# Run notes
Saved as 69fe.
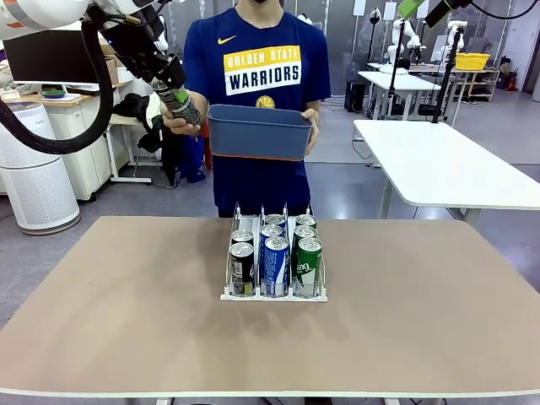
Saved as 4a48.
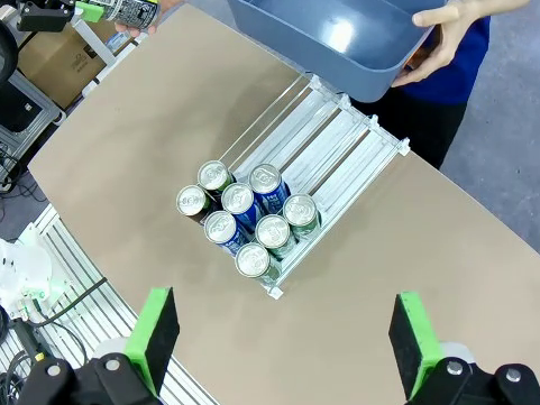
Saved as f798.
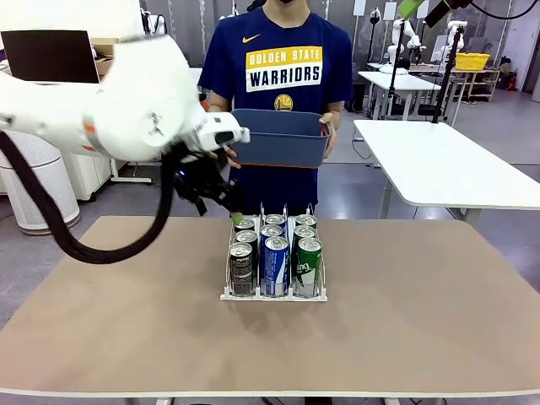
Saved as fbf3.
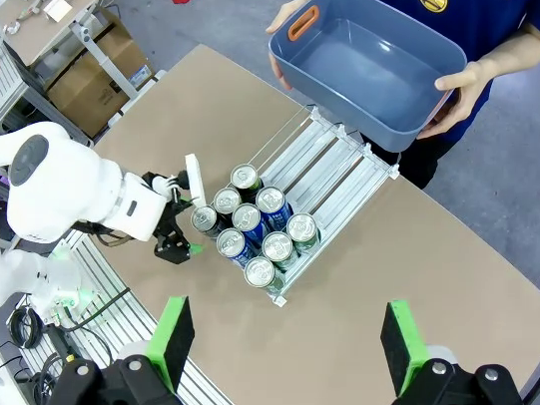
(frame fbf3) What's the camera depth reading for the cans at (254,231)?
627 millimeters.
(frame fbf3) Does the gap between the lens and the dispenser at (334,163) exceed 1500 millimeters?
Nope.
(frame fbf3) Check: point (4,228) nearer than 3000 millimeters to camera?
Yep.
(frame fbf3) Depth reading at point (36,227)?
382 millimeters.
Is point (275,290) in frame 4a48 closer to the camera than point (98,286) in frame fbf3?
Yep.
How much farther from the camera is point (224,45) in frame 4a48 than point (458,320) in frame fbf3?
265 millimeters.
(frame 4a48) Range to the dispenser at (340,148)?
765 millimeters.
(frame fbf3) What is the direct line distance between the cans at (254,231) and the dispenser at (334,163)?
263 millimeters.
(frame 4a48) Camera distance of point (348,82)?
514 millimeters.
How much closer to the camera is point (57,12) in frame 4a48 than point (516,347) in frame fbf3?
217 millimeters.
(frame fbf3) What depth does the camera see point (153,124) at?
914 millimeters.
